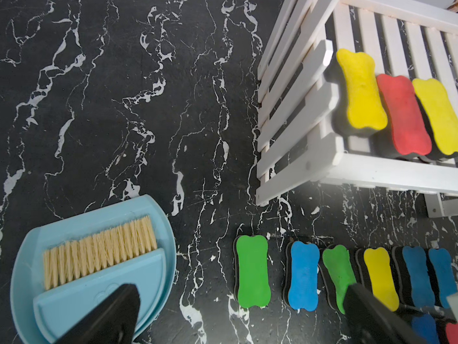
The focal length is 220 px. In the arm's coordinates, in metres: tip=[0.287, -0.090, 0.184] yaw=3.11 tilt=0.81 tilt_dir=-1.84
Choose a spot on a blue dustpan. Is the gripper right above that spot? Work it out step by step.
Blue dustpan: pixel (25, 268)
Going straight down, the gripper lands at: (208, 265)
Offset right in the image ≈ -0.178 m
Offset up in the image ≈ 0.001 m
Image right, in the arm's axes = (cos(yaw), sin(yaw)) = (cos(3.11), sin(3.11)) = (-1.000, 0.032)
Image up, in the arm's axes = (-sin(yaw), cos(yaw)) = (-0.032, -1.000)
Move = offset right · image right + offset up · image up = -0.178 · (-1.000, 0.032) + 0.001 · (-0.032, -1.000) = (0.178, -0.007) m
New position = tip + move = (0.287, -0.090) + (0.178, -0.007) = (0.465, -0.097) m
Distance to move = √(0.178² + (-0.007)²) = 0.178 m
Lined up (within 0.02 m)? 0.178 ≥ 0.02, so no
